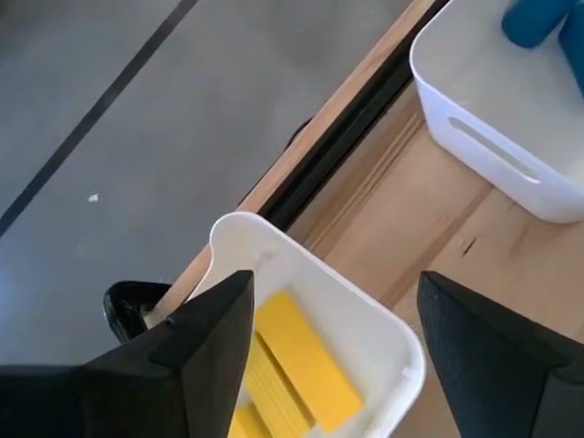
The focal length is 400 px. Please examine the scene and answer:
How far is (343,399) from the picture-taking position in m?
0.243

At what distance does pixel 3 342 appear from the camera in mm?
1529

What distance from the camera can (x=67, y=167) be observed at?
163.4 centimetres

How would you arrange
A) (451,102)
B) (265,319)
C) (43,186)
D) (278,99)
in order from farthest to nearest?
(43,186), (278,99), (265,319), (451,102)

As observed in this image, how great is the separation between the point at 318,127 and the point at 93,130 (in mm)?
1600

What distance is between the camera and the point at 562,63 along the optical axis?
26.1 centimetres

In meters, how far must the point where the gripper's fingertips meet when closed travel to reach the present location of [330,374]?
0.162

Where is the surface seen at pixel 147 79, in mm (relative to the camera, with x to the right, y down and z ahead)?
(-576, -558, 1599)

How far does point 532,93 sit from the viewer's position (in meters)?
0.263

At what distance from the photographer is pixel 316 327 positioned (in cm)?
27.2

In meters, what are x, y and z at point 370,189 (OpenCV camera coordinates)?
(0.058, -0.022, 0.288)

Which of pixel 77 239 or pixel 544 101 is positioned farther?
pixel 77 239

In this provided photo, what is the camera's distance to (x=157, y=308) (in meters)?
0.321

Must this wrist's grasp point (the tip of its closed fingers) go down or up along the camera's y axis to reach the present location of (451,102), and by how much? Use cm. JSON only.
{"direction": "up", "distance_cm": 8.3}

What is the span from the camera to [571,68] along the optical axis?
0.849 feet

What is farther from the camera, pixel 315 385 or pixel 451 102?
pixel 315 385

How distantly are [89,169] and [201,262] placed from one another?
1.483 m

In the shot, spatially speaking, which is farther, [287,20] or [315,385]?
[287,20]

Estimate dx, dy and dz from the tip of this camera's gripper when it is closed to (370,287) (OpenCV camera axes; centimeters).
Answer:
(4.0, 2.7, 16.2)

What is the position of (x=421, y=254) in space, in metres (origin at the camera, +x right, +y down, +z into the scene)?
(0.088, 0.024, 0.265)

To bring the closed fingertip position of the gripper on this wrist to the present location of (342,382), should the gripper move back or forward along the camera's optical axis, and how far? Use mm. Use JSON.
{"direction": "forward", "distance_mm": 137}

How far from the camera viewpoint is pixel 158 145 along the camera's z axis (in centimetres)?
150.4

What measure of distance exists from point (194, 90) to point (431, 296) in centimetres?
155.3

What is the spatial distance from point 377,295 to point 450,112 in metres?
0.126

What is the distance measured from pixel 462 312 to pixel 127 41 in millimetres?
1926

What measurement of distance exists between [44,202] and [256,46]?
1.057m

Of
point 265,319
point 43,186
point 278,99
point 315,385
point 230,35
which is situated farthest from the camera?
point 43,186
